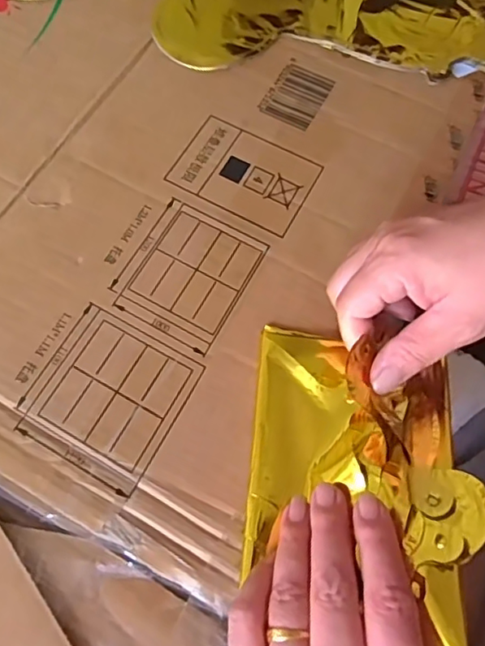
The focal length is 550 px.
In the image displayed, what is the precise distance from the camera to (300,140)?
38.6 cm

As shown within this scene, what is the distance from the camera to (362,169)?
383 millimetres

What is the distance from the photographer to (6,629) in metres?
0.268

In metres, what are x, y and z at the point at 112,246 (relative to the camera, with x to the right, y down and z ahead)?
(-0.083, -0.050, 0.346)

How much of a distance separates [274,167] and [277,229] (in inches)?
1.93

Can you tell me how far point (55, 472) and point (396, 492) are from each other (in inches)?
6.83

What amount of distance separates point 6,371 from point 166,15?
0.299 meters

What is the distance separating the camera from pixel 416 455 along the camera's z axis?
27.9 centimetres

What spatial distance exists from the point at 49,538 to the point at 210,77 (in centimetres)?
32.2

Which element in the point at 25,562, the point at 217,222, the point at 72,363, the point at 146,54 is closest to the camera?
the point at 25,562

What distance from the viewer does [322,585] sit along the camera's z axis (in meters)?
0.240

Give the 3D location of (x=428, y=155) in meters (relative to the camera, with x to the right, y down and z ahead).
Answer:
(0.131, -0.121, 0.393)

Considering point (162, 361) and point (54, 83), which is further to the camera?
point (54, 83)

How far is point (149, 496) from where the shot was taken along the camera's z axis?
0.298m

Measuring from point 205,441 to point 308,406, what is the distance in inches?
2.33

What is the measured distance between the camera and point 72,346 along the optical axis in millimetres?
322

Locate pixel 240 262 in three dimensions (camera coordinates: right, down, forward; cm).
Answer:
(-0.2, -4.0, 34.9)

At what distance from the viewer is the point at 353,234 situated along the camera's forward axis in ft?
1.188

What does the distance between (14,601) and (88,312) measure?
0.501 ft

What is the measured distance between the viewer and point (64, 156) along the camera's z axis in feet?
1.198

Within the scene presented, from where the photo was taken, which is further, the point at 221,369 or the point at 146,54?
the point at 146,54

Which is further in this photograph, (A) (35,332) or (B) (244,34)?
(B) (244,34)

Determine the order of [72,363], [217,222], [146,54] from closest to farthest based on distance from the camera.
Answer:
1. [72,363]
2. [217,222]
3. [146,54]
